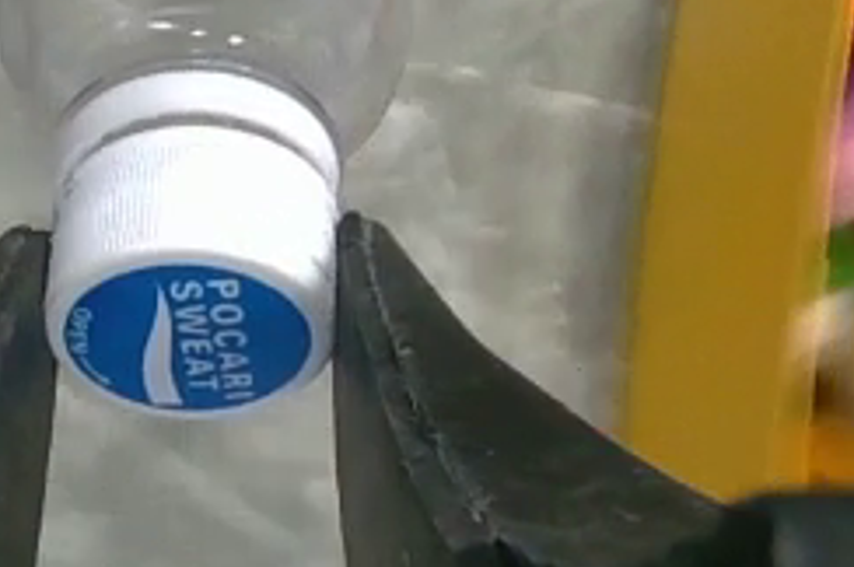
Prompt: How wide is the bottle cap at (194,246) from the gripper's point of view, in centimeters? Tell me briefly.
Response: Just about 2.7 cm.

Prompt: What's the depth to the bottle cap at (194,246), in centimeters? Tell me briefly.
Response: That's 12.4 cm.

